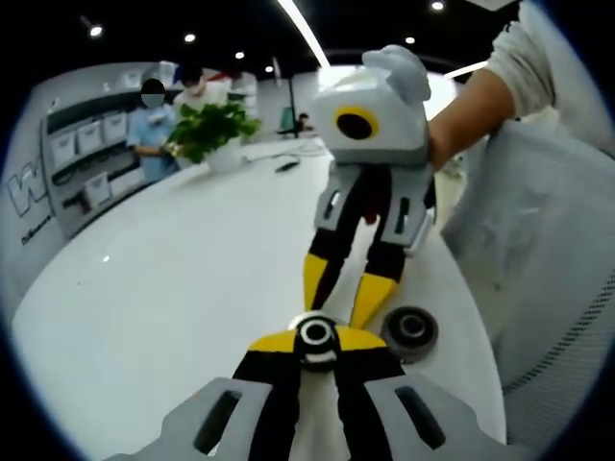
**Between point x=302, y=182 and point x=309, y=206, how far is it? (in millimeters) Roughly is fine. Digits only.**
149

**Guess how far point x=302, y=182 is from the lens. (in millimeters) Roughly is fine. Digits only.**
476

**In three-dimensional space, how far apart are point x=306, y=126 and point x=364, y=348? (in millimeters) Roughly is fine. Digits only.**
4590

